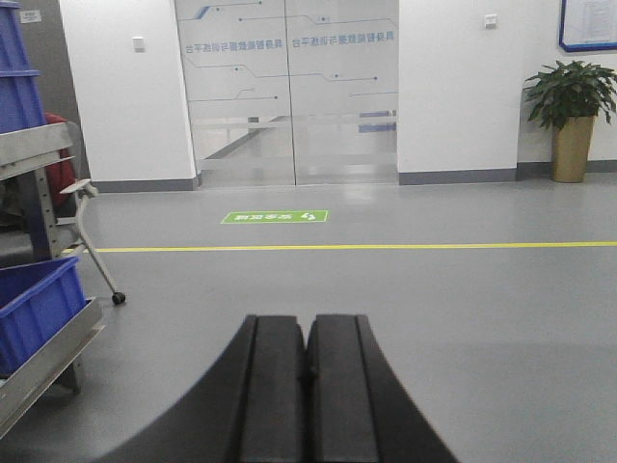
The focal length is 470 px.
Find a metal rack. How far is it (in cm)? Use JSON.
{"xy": [54, 351], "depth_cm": 125.1}
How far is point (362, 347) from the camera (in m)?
0.104
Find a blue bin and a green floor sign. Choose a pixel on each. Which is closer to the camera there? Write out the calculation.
Blue bin: pixel (34, 309), depth: about 121.8 cm
Green floor sign: pixel (274, 217), depth: about 331.7 cm
Compare the depths: 121.8 < 331.7
Answer: blue bin
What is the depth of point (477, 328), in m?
1.817
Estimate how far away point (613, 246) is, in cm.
247.1
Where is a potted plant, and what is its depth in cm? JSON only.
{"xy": [572, 110], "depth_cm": 352.6}
